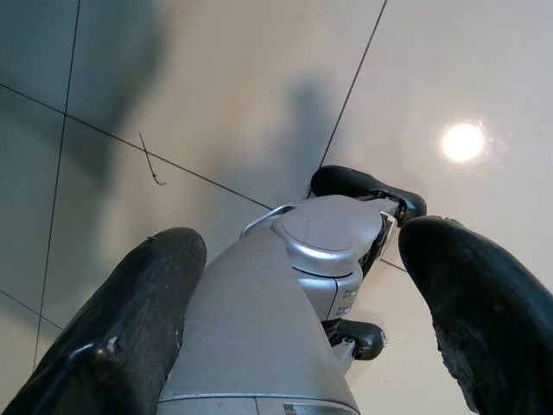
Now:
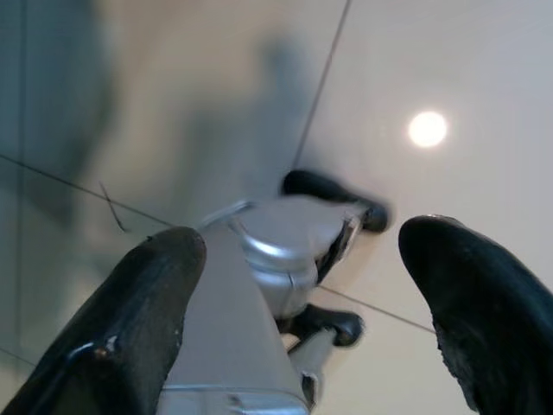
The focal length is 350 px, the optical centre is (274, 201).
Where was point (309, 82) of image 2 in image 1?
[369, 19]
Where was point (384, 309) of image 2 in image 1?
hidden
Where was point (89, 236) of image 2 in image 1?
[123, 188]
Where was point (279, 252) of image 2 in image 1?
moved
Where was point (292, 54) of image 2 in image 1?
out of view
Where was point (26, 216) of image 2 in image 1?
[63, 167]
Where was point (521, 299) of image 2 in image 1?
on the gripper
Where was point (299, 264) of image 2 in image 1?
moved
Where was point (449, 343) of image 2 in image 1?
on the gripper
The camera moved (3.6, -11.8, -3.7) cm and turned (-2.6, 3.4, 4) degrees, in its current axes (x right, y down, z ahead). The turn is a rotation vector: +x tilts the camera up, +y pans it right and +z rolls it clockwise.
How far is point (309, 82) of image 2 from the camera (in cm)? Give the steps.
Match in image 1: (369, 19)
Lens distortion: small
Without the rotation = (369, 19) rotated by (2.6, -3.4, -4) degrees = (336, -5)
Parallax in y = -5 − 82 = -87 px
Pixels from centre = -5 − 201 = -206 px
Depth = (focal length × move down − pixels from centre × move ahead) ÷ parallax = (350 × (-11.8) − (-206) × (-3.7)) ÷ (-87) = (-4130 − 762.2) ÷ (-87) = -4892.2 ÷ (-87) = 56.2 cm
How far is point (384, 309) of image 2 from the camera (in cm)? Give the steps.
Match in image 1: hidden, so can't triangulate
Estimated depth ≈ 62.9 cm
